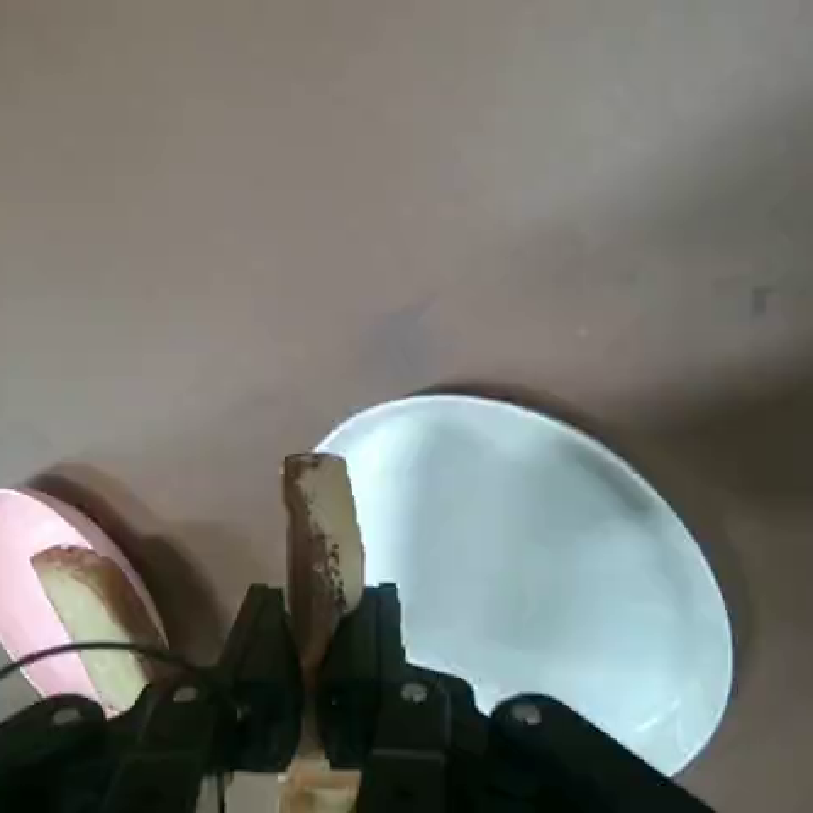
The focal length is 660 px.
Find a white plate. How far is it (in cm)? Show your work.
Position in the image: (563, 578)
Edges: (332, 432), (725, 703)
Size in the image = sqrt((725 - 332)^2 + (703 - 432)^2) = 477 px
Real size: about 17.5 cm
Depth = focal length * real size / size in the image = 660 * 17.5 / 477 = 24.2 cm
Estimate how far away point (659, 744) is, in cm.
25.1
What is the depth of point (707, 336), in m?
0.206
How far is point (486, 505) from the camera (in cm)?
26.3
